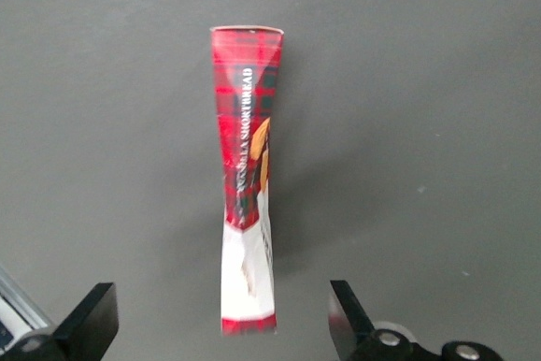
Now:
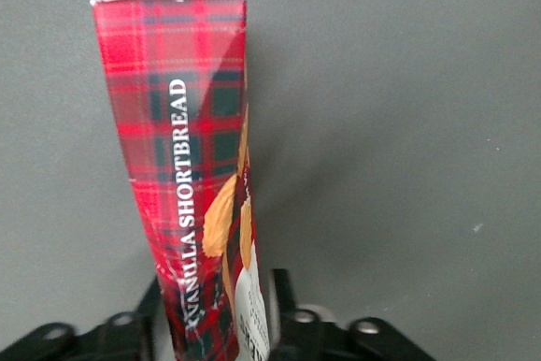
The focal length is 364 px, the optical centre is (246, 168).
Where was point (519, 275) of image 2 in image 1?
[448, 227]
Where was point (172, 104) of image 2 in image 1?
[244, 79]
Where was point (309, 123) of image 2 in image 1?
[311, 105]
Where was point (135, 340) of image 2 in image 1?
on the gripper
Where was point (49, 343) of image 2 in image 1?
on the gripper
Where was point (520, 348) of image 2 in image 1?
[446, 281]
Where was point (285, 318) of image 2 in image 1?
on the gripper
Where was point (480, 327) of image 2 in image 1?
[419, 262]
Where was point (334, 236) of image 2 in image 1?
[321, 184]
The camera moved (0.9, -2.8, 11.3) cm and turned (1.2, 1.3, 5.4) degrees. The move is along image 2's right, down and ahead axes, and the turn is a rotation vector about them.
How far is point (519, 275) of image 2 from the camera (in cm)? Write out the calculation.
Match in image 1: (448, 227)
Lens distortion: small
Without the rotation = (448, 227) rotated by (-1.2, -1.3, -5.4) degrees = (443, 215)
Disparity in x = 443 - 519 = -76 px
Pixels from centre = 443 - 246 = 197 px
Depth = (focal length · move right - pixels from centre · move ahead) / disparity = (364 · 0.9 - 197 · 11.3) / (-76) = (327.6 - 2226.1) / (-76) = -1898.5 / (-76) = 25.0 cm
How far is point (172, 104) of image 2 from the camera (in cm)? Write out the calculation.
Match in image 1: (244, 79)
Lens distortion: small
Without the rotation = (244, 79) rotated by (-1.2, -1.3, -5.4) degrees = (228, 88)
Disparity in x = 228 - 172 = 56 px
Pixels from centre = 228 - 246 = -18 px
Depth = (focal length · move right - pixels from centre · move ahead) / disparity = (364 · 0.9 - (-18) · 11.3) / 56 = (327.6 - (-203.4)) / 56 = 531 / 56 = 9.5 cm
